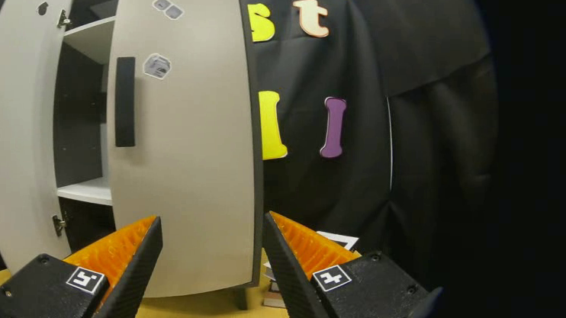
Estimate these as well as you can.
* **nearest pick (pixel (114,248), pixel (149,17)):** pixel (114,248)
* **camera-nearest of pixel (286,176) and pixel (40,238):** pixel (40,238)
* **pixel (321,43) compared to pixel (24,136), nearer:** pixel (24,136)
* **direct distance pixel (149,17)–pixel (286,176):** 76.0 cm
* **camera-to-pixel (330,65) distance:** 89.3 cm
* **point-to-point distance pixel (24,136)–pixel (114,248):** 45.4 cm
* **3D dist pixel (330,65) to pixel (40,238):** 117.8 cm
